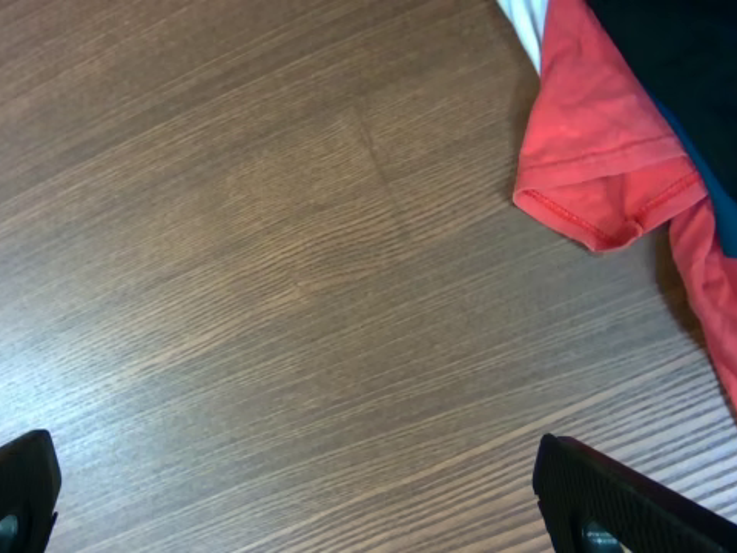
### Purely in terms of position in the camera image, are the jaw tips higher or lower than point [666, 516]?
The jaw tips are higher in the camera image.

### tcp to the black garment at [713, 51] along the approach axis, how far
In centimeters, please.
Still 23cm.

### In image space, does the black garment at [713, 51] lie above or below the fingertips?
In the camera image, the black garment at [713, 51] is above the fingertips.

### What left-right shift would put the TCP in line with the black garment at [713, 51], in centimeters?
From here, 22cm right.

